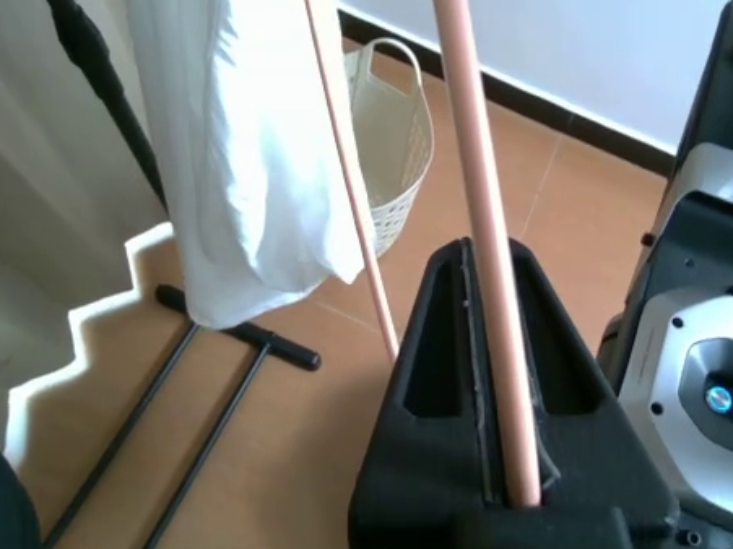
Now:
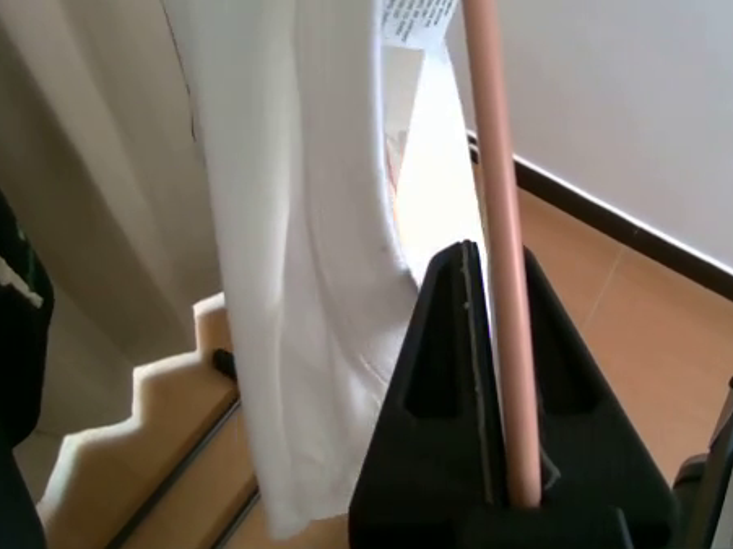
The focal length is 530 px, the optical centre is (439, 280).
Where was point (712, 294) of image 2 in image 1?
[648, 174]
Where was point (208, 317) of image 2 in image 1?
[144, 254]
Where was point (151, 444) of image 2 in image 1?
[105, 384]
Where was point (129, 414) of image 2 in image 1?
[73, 357]
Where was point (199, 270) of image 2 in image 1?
[122, 208]
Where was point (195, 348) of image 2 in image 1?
[133, 286]
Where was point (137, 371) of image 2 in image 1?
[72, 314]
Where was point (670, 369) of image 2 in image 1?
[611, 251]
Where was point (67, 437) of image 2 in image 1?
[12, 391]
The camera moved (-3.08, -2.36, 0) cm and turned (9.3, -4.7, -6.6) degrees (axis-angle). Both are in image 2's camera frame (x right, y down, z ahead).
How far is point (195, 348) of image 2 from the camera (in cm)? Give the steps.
Match in image 1: (133, 286)
Lens distortion: small
Corrected for the turn = (133, 286) rotated by (-9.3, 4.7, 6.6) degrees = (182, 339)
Disparity in x = 182 − 195 = -13 px
Pixels from centre = 182 − 439 = -257 px
Depth = (focal length × move right − pixels from centre × move ahead) / disparity = (530 × (-3.08) − (-257) × 0) / (-13) = (-1632.4 − 0) / (-13) = -1632.4 / (-13) = 125.6 cm
